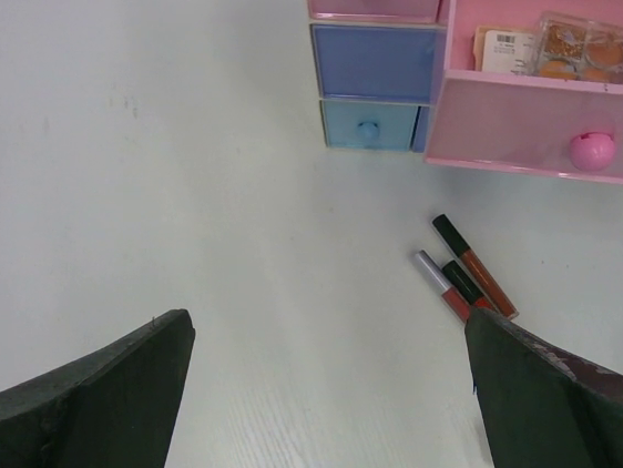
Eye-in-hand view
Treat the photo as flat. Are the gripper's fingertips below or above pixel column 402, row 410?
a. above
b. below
a. above
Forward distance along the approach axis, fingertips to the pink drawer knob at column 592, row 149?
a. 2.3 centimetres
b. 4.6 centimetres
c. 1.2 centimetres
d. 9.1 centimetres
d. 9.1 centimetres
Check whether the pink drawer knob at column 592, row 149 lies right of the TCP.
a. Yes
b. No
a. Yes
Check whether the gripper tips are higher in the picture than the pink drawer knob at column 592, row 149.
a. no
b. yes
a. no
